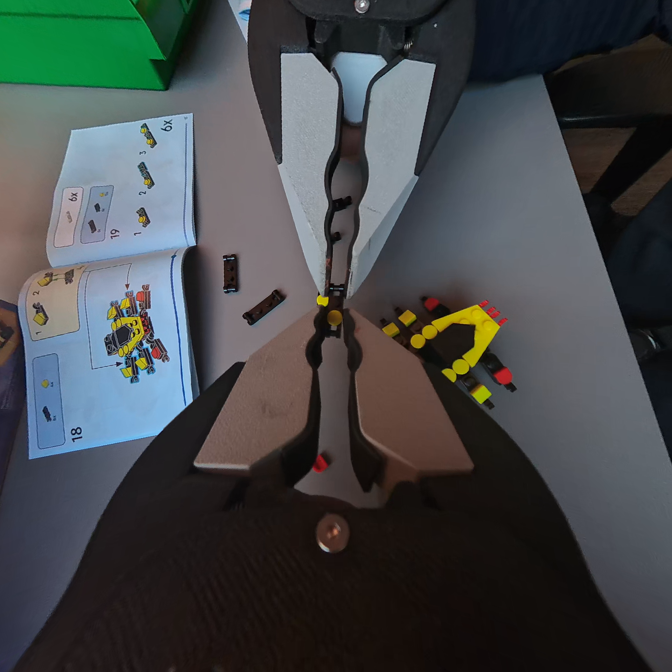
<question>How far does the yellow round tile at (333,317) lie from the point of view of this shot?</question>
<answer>about 5.6 inches</answer>
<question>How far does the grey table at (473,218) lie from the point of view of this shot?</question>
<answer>about 8.1 inches</answer>
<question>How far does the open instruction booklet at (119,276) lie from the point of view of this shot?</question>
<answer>about 7.0 inches</answer>
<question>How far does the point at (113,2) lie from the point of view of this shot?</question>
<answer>about 7.6 inches</answer>
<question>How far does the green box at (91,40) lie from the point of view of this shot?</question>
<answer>about 8.6 inches</answer>
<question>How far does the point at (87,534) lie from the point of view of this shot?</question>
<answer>about 6.0 inches</answer>
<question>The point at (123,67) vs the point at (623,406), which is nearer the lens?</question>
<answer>the point at (623,406)</answer>
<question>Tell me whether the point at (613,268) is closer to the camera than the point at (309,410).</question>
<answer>no</answer>
